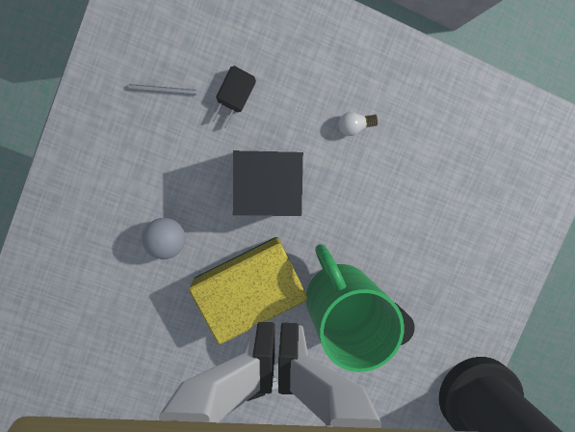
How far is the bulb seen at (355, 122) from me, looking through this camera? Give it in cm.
42.7
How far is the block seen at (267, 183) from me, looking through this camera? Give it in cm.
38.7
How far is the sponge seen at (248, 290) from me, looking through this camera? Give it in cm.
41.9
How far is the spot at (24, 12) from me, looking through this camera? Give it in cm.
102.8
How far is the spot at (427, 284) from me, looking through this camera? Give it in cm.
47.8
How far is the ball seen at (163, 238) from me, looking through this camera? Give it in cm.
40.8
